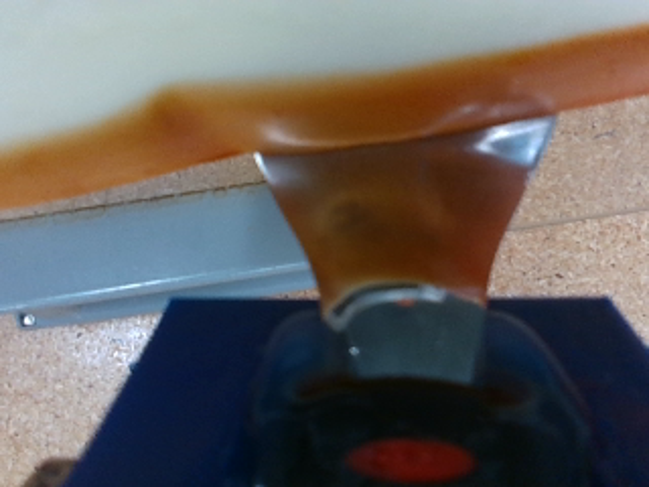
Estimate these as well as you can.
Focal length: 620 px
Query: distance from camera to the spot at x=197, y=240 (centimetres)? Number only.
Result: 15.6
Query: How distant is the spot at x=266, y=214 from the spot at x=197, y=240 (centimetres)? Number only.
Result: 1.9
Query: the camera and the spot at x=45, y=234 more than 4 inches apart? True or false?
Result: True.
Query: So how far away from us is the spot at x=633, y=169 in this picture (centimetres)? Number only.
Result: 21.5
